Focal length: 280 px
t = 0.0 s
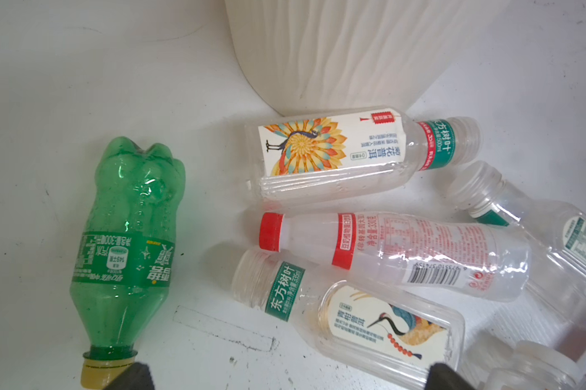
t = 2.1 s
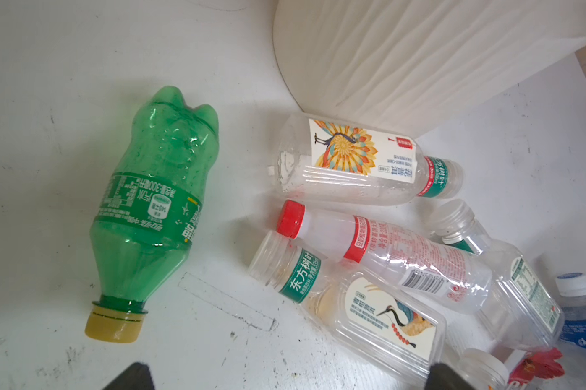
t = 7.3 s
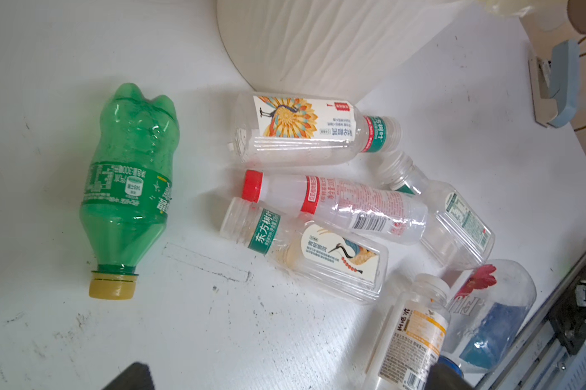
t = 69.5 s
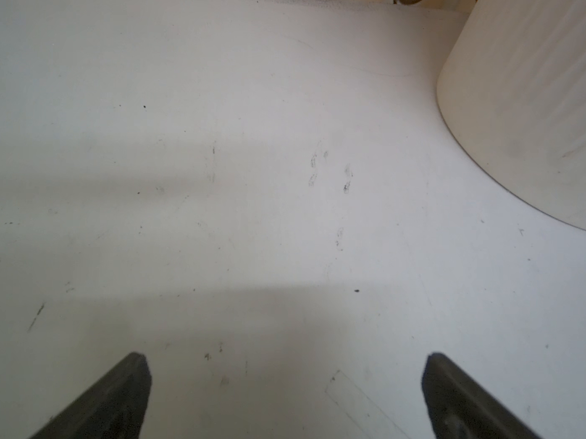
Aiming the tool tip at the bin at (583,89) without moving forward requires 16.8 centimetres right and 7.4 centimetres up.
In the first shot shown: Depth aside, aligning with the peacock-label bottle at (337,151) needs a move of 3.8 centimetres right and 3.8 centimetres up.
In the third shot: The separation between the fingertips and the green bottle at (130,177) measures 18.4 centimetres.
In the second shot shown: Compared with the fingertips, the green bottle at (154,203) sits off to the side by 8.2 centimetres left.
